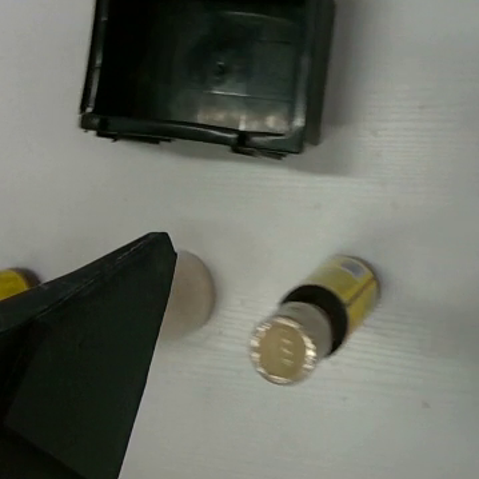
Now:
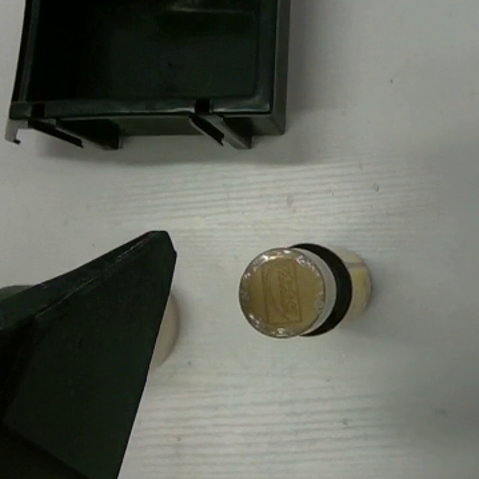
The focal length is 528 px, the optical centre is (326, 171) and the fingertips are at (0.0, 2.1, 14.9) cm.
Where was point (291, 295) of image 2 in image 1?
[287, 357]
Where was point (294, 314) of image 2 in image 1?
[289, 369]
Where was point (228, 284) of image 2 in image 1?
[257, 272]
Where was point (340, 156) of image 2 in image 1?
[366, 173]
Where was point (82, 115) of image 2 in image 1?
[140, 132]
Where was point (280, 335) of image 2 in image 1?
[280, 383]
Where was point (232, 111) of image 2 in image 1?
[267, 147]
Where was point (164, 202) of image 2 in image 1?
[207, 193]
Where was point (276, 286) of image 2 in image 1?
[277, 348]
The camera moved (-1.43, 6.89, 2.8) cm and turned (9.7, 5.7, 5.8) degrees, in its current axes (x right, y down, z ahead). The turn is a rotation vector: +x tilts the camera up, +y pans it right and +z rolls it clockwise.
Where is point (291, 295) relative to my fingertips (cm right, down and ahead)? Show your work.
Match in image 1: (287, 357)
Lens distortion: small
Without the rotation = (287, 357) rotated by (-9.7, -5.7, -5.8) degrees = (254, 474)
Shift in y = 474 - 295 = 179 px
Pixels from centre = 474 - 171 = 303 px
Depth = (focal length * move down - pixels from centre * move ahead) / shift = (528 * 6.89 - 303 * 2.8) / 179 = (3637.92 - 848.4) / 179 = 2789.52 / 179 = 15.6 cm
Right of the camera = (x - centre x) * depth / focal length = (291 - 326) * 15.6 / 528 = -1.0 cm
Down from the camera = (y - centre y) * depth / focal length = (295 - 171) * 15.6 / 528 = 3.7 cm
Offset = (right, down, depth) - fingertips = (-1.0, 3.7, 15.6) - (0.0, 2.1, 14.9) = (-1.0, 1.6, 0.7) cm
Is that point where the fingertips would close? maybe
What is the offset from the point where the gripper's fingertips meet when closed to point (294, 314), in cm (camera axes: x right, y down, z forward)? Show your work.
Match in image 1: (289, 369)
Lens distortion: small
Without the rotation = (289, 369) rotated by (-9.7, -5.7, -5.8) degrees = (257, 488)
Shift in y = 488 - 314 = 174 px
Pixels from centre = 488 - 171 = 317 px
Depth = (focal length * move down - pixels from centre * move ahead) / shift = (528 * 6.89 - 317 * 2.8) / 174 = (3637.92 - 887.6) / 174 = 2750.32 / 174 = 15.8 cm
Right of the camera = (x - centre x) * depth / focal length = (294 - 326) * 15.8 / 528 = -1.0 cm
Down from the camera = (y - centre y) * depth / focal length = (314 - 171) * 15.8 / 528 = 4.3 cm
Offset = (right, down, depth) - fingertips = (-1.0, 4.3, 15.8) - (0.0, 2.1, 14.9) = (-1.0, 2.2, 0.9) cm
Is that point where the fingertips would close? no
